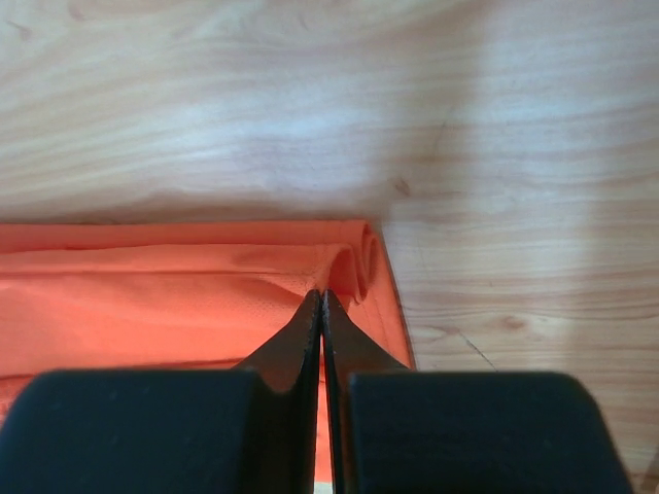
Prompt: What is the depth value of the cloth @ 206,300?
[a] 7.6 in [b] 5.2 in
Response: a

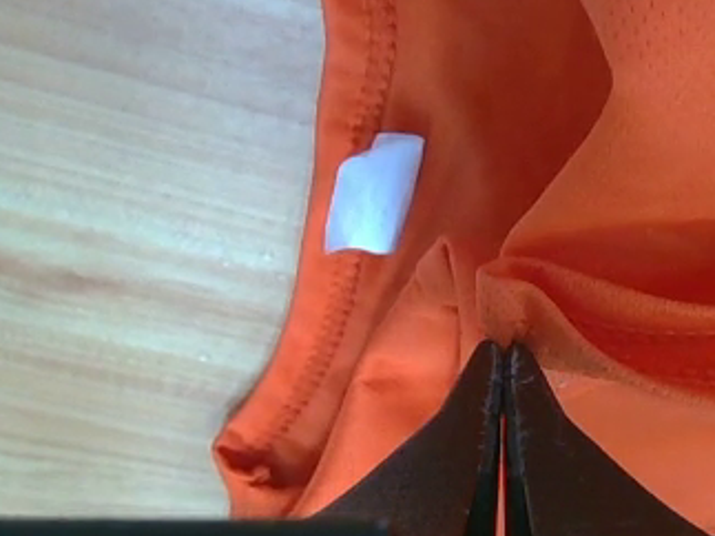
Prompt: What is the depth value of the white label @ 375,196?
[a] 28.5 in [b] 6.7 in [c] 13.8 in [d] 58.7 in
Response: b

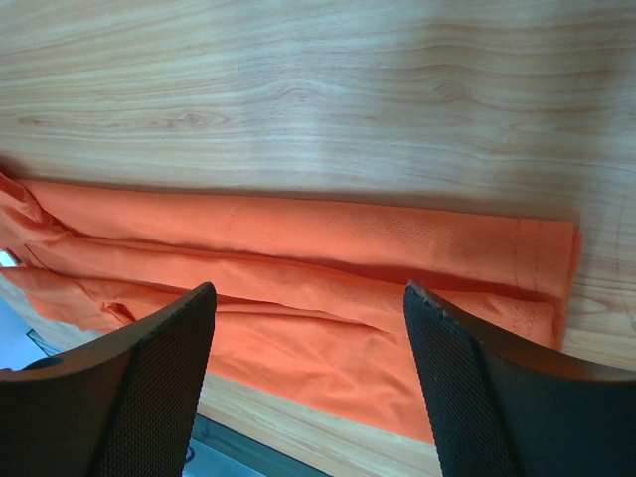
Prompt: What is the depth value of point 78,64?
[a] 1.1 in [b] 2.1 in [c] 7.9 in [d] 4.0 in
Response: c

